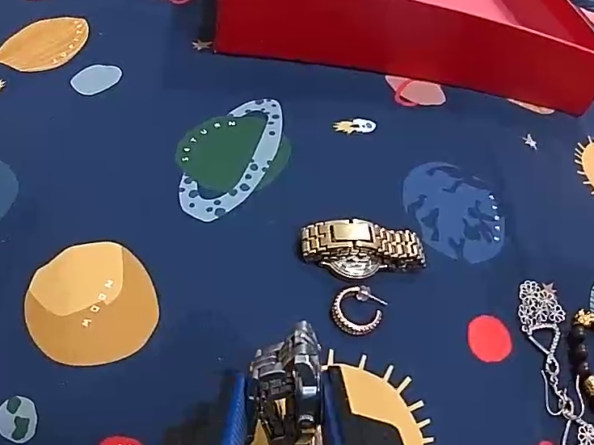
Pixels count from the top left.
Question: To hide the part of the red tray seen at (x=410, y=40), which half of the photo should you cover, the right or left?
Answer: right

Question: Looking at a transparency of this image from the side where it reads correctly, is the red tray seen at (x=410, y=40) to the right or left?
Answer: right

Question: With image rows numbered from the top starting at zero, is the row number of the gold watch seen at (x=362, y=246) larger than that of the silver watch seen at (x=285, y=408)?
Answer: no

